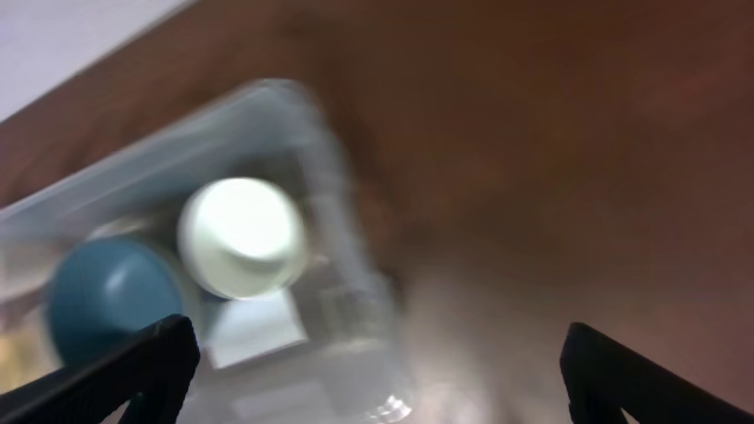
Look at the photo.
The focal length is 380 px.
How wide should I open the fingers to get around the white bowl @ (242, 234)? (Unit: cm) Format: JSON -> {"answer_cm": 12.6}
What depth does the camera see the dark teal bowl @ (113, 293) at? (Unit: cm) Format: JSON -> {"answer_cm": 43.6}
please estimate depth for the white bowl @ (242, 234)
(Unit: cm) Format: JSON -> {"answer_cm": 42.3}
